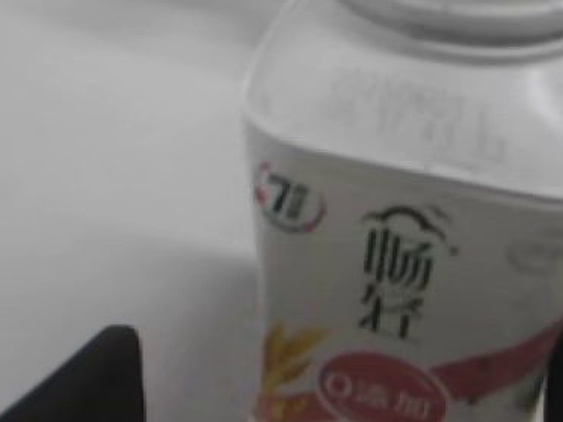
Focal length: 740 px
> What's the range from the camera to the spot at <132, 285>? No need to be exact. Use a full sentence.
The distance from the camera to the spot at <132, 285> is 20 centimetres.
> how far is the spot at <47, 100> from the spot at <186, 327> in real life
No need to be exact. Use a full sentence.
distance from the spot at <186, 327> to the spot at <47, 100> is roughly 11 centimetres
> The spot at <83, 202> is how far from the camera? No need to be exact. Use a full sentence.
The estimated depth of the spot at <83, 202> from the camera is 22 centimetres.
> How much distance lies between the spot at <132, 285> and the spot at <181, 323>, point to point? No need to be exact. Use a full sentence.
Measured point to point, the spot at <132, 285> and the spot at <181, 323> are 2 centimetres apart.
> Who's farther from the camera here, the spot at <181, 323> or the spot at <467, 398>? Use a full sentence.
Comparing how far the spot at <181, 323> and the spot at <467, 398> are from the camera, the farther is the spot at <181, 323>.
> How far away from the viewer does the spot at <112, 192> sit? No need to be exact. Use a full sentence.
The spot at <112, 192> appears at a camera distance of 22 centimetres.
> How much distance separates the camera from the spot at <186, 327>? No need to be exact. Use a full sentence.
The camera sees the spot at <186, 327> at a depth of 19 centimetres.
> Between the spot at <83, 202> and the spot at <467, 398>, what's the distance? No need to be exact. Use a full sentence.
The spot at <83, 202> and the spot at <467, 398> are 14 centimetres apart.
